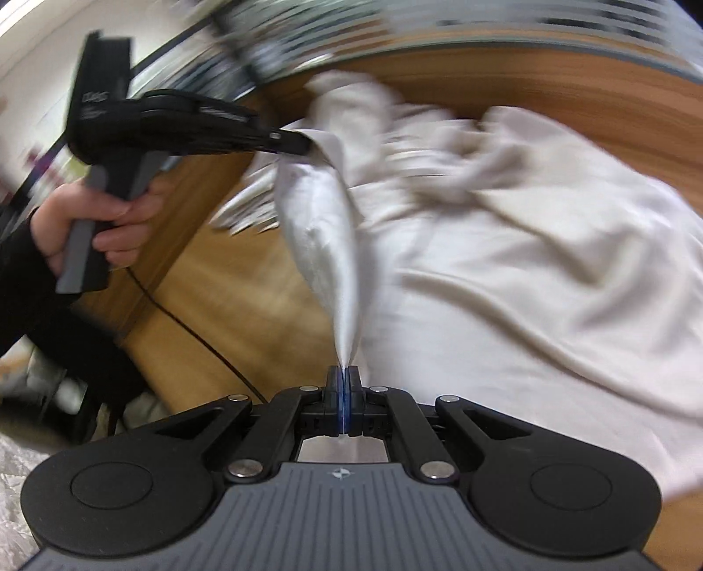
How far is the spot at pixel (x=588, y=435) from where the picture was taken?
18.6 cm
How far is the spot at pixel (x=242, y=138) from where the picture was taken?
17.8 cm
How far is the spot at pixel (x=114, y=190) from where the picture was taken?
17.0 cm
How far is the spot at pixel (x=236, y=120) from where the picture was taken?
17.0 cm
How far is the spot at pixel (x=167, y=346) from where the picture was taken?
46.3 cm
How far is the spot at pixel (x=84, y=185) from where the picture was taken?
15.7 cm
